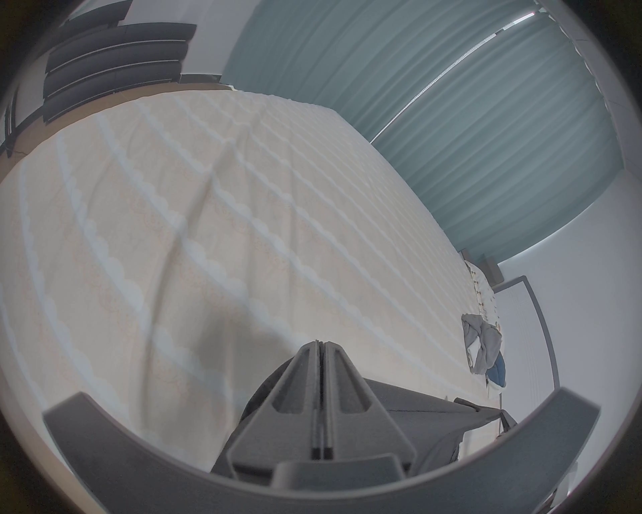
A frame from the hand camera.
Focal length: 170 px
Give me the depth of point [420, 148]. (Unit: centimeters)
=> 108.8 centimeters
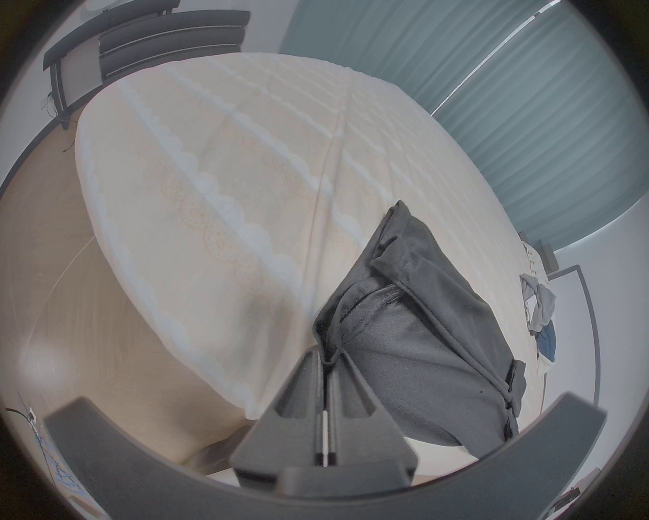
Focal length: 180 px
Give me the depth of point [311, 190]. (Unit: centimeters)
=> 14.0 centimeters
